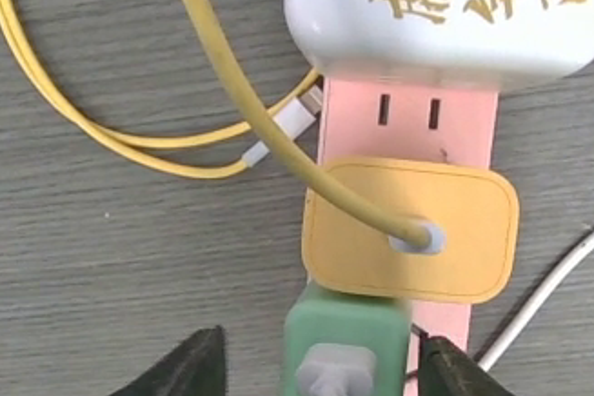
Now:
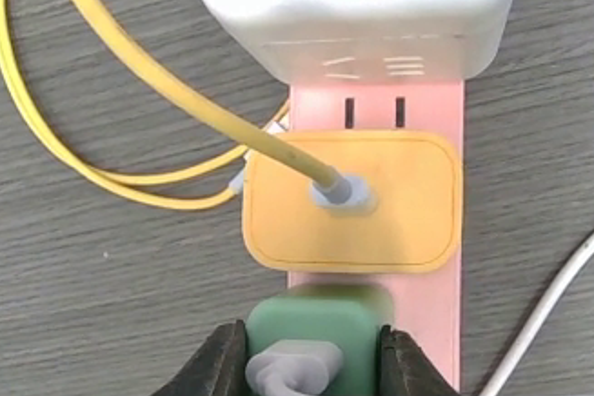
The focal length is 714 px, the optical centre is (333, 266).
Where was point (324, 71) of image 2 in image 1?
[375, 79]
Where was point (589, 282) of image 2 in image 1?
[579, 276]
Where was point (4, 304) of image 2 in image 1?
out of view
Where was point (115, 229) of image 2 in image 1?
[118, 190]
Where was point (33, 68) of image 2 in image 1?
[30, 8]
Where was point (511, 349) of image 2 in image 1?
[502, 332]
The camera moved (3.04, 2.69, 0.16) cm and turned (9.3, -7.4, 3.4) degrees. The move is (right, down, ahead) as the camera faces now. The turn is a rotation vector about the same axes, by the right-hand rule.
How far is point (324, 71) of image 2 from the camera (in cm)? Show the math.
Match in image 1: (375, 79)
Lens distortion: small
Without the rotation = (375, 79) rotated by (-9.3, 7.4, -3.4) degrees = (459, 192)
Parallax in x = 459 − 324 = 135 px
Pixels from centre = 459 − 333 = 126 px
Depth = (focal length × move right − pixels from centre × move ahead) / parallax = (714 × 3.04 − 126 × 0.16) / 135 = (2170.56 − 20.16) / 135 = 2150.4 / 135 = 15.9 cm
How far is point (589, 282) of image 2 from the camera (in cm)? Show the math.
Match in image 1: (579, 276)
Lens distortion: small
Without the rotation = (579, 276) rotated by (-9.3, 7.4, -3.4) degrees = (696, 379)
Parallax in x = 696 − 589 = 107 px
Pixels from centre = 696 − 333 = 363 px
Depth = (focal length × move right − pixels from centre × move ahead) / parallax = (714 × 3.04 − 363 × 0.16) / 107 = (2170.56 − 58.08) / 107 = 2112.48 / 107 = 19.7 cm
